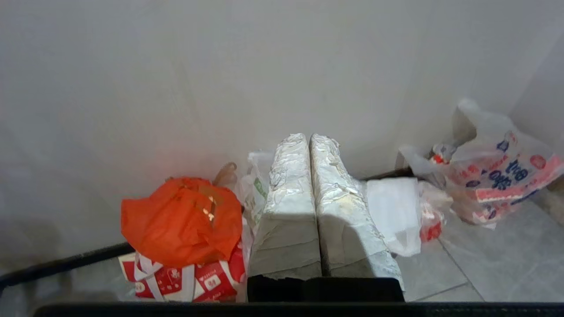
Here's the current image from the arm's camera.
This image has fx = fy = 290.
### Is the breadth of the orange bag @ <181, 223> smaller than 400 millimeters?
Yes

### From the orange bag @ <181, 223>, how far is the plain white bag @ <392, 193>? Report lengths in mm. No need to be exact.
536

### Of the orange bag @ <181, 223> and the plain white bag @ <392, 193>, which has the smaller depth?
orange bag

